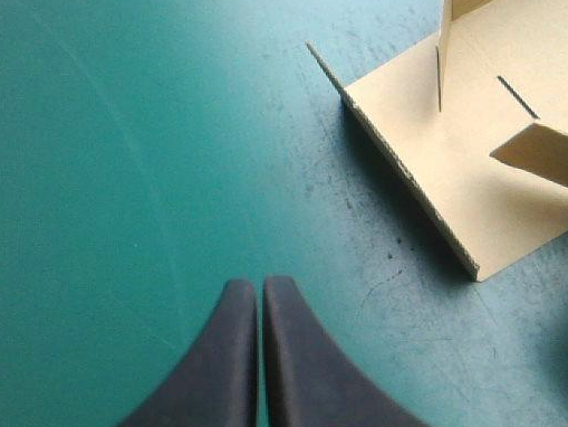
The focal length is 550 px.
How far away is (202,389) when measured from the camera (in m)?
0.08

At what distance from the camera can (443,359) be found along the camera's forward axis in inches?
14.93

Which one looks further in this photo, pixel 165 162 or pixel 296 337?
pixel 165 162

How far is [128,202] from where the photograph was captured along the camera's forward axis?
1.496 ft

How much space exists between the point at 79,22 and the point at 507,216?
16.47 inches

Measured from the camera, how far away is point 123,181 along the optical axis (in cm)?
46.2

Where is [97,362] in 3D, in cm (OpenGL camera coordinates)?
(-14.2, -11.3, -42.4)

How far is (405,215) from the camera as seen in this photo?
1.341 feet

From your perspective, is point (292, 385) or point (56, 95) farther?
point (56, 95)

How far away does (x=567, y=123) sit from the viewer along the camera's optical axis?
40.4 cm

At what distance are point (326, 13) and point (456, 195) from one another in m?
0.19

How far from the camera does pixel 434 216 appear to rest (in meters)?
0.38

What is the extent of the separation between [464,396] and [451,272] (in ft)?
0.26

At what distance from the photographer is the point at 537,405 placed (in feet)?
1.19

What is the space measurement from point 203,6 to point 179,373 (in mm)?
470

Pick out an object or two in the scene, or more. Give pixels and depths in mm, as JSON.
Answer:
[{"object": "teal-green cover", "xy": [102, 157], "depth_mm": 473}]

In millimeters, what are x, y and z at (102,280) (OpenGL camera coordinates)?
(-146, -53, -442)

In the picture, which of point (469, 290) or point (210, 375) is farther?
point (469, 290)
